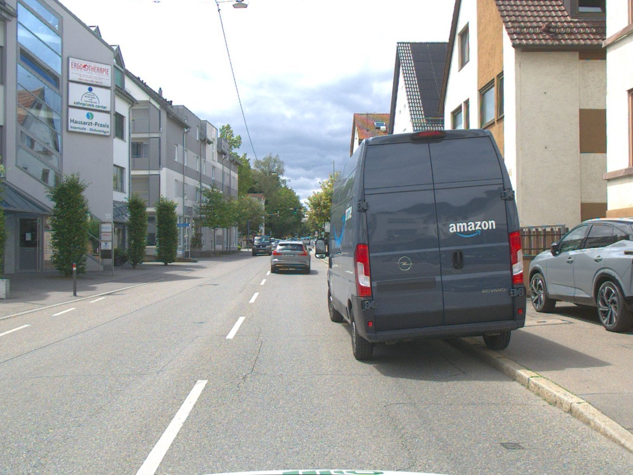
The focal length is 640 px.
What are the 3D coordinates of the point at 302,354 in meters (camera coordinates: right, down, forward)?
(-0.19, 1.53, 8.75)

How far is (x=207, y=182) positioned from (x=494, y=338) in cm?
5942

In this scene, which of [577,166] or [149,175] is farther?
[149,175]

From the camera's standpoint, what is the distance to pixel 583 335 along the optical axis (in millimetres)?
9166

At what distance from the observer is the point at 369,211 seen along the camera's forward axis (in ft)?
24.5

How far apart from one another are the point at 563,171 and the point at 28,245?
23.1 m

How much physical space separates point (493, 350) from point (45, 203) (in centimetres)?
2393

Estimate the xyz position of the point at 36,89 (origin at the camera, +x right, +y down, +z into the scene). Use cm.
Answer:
(-1404, -705, 3159)

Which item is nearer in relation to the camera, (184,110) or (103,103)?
(103,103)

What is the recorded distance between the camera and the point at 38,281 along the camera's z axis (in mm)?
23858

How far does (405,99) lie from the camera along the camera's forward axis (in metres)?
40.3

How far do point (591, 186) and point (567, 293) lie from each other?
1096 cm

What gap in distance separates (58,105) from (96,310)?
68.1 feet

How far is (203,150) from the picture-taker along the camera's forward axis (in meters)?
63.8

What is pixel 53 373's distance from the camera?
7597 mm

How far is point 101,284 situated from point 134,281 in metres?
2.79

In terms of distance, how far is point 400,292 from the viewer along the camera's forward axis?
7490 millimetres

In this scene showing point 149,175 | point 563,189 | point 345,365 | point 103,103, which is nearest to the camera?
point 345,365

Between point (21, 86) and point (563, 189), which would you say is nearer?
point (563, 189)

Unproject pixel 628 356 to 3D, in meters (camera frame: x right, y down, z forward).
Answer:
(3.68, 1.34, 7.66)

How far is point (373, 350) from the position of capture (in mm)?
7999

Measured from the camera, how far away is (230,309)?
14.8 meters

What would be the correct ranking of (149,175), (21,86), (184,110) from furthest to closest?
(184,110) > (149,175) > (21,86)
